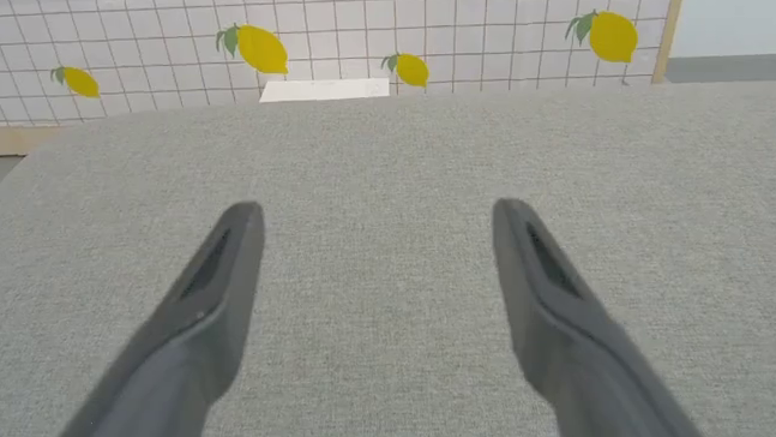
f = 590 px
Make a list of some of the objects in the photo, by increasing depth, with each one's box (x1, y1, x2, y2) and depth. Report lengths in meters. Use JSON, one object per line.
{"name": "lemon print panel", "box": [565, 11, 638, 62], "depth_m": 0.977}
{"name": "lemon print panel", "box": [216, 24, 288, 74], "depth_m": 1.016}
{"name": "lemon print panel", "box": [381, 53, 429, 88], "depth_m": 1.027}
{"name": "lemon print panel", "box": [52, 66, 100, 97], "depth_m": 1.066}

